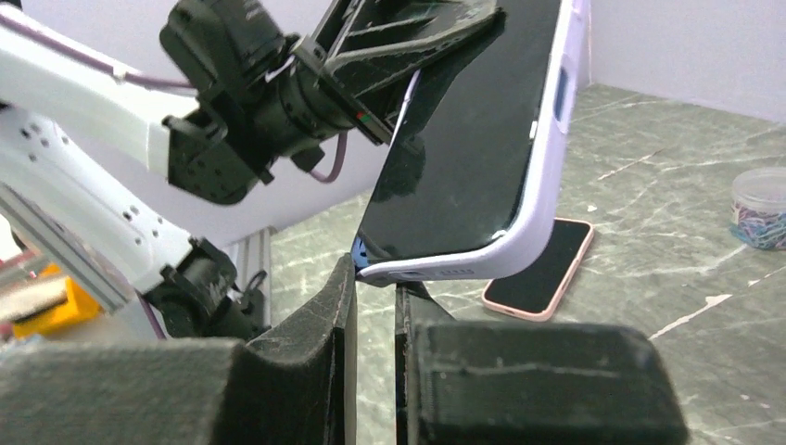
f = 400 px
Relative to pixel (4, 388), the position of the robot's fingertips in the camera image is higher.
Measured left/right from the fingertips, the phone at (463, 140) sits 2.5cm to the right.
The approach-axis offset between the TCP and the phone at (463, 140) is 1.8cm.
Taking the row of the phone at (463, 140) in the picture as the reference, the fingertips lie below it.
